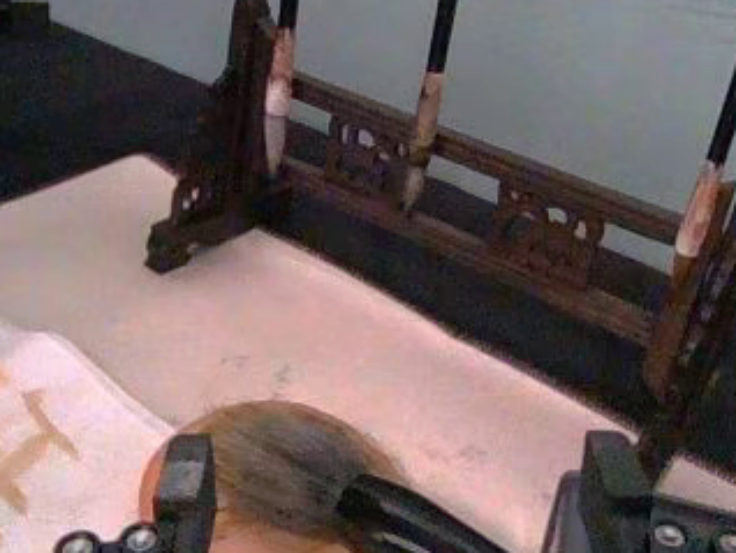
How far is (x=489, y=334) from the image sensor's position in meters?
0.461

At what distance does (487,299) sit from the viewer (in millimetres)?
489

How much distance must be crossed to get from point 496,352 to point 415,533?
0.575 ft

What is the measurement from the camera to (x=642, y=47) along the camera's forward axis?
50.4 centimetres

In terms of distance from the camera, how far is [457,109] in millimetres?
593

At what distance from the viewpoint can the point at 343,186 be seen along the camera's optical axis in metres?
0.451

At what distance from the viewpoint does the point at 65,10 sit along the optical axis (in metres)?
0.805

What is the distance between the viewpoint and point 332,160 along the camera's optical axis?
17.70 inches

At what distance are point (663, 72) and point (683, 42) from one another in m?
0.021

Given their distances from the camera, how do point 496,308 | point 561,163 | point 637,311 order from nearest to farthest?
point 637,311, point 496,308, point 561,163

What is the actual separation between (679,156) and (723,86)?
0.048 m

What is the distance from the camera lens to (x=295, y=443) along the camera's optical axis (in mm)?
355

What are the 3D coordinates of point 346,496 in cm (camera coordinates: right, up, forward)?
(-0.7, -7.1, 30.7)

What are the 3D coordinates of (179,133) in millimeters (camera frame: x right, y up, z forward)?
(-131, 100, 628)

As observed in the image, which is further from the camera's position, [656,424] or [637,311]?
[637,311]

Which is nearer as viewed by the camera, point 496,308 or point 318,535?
point 318,535

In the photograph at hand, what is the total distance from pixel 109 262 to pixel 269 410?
158 mm

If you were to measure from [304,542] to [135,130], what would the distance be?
38.2cm

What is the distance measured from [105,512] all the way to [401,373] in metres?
0.148

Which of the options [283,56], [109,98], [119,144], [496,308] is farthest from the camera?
[109,98]

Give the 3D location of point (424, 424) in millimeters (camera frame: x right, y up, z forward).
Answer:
(24, -62, 398)

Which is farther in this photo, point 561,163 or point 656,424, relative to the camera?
point 561,163

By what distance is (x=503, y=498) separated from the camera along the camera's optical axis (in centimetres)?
36.6
